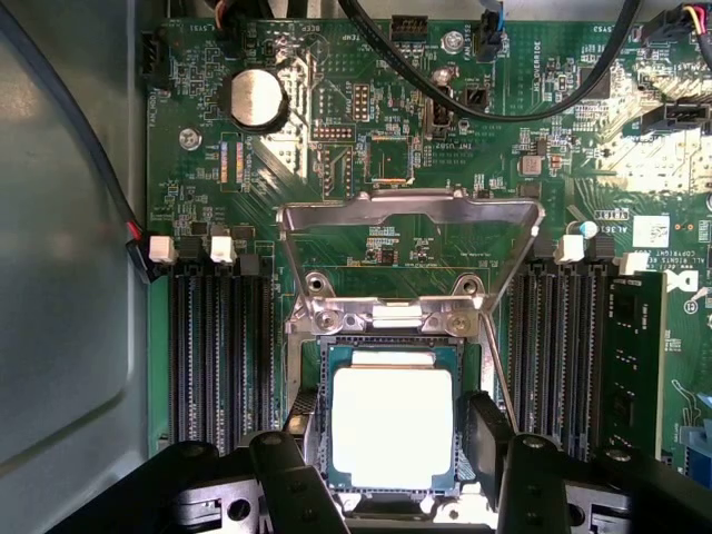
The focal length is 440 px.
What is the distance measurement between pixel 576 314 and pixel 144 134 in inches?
6.64

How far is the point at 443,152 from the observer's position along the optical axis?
6.23 inches

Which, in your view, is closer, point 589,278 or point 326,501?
point 326,501

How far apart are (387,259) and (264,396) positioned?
67mm

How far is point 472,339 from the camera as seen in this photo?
0.16m

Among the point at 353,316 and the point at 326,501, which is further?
the point at 353,316

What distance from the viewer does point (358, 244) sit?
16.0cm

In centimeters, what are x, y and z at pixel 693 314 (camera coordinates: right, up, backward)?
(12.5, -1.6, -16.0)

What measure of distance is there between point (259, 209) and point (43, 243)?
68mm

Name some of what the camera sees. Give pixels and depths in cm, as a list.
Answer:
- socket (385,323): 15.4 cm
- motherboard (335,101): 15.8 cm
- cpu (392,427): 15.3 cm

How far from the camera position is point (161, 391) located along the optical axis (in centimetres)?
16.1

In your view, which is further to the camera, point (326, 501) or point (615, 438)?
point (615, 438)

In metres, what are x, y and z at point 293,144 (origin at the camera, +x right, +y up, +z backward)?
(-0.023, 0.046, -0.159)

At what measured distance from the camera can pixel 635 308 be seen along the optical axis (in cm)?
13.9

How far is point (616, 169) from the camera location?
6.21 inches

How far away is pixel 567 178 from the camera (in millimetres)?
158

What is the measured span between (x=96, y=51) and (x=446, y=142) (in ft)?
0.38

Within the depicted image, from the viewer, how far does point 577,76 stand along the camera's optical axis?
15.6cm
